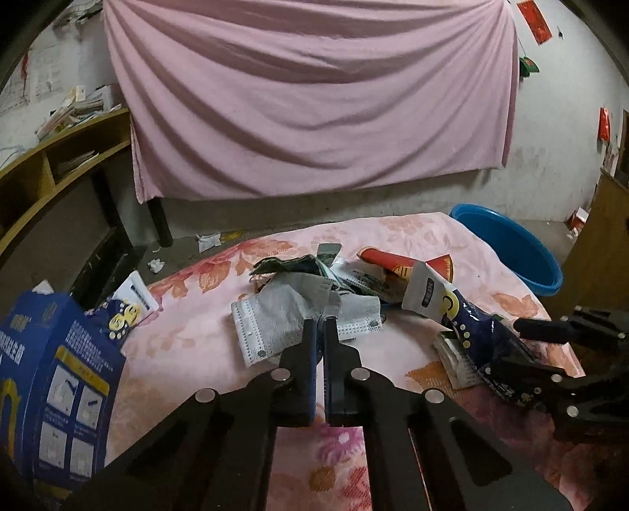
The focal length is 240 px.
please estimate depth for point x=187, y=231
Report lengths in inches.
42.6 inches
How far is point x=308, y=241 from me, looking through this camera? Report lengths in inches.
10.2 inches
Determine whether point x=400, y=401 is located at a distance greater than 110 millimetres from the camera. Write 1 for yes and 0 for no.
0
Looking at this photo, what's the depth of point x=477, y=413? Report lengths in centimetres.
10.6 centimetres
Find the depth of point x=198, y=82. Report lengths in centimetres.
58.5 centimetres
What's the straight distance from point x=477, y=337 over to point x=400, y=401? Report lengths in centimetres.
10.4 centimetres
